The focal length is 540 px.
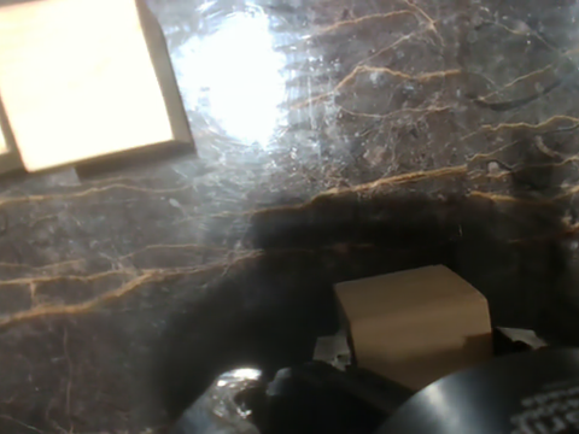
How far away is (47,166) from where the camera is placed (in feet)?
0.58

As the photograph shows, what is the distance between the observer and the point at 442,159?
23.3 cm

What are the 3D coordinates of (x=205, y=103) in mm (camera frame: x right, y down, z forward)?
(-34, -46, 225)

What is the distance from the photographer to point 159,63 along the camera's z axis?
0.620 feet

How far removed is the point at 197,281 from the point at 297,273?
42mm

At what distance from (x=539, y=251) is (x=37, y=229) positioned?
0.703 feet

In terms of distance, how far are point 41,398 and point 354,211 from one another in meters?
0.15

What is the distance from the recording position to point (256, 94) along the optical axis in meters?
0.23

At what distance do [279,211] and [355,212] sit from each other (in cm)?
3.3

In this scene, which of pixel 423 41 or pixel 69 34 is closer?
pixel 69 34

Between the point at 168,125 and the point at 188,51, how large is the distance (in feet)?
0.19

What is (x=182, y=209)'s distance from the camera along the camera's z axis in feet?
0.75

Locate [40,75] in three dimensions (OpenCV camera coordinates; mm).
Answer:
(-76, -43, 173)

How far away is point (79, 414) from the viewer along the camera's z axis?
238 mm

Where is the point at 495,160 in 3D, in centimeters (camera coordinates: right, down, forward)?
(9.0, -2.5, 23.4)

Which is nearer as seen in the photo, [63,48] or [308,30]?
[63,48]

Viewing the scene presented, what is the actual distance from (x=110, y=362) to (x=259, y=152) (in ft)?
0.36

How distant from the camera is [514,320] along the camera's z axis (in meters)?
0.24

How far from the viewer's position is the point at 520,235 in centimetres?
23.9

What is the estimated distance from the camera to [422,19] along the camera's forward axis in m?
0.23
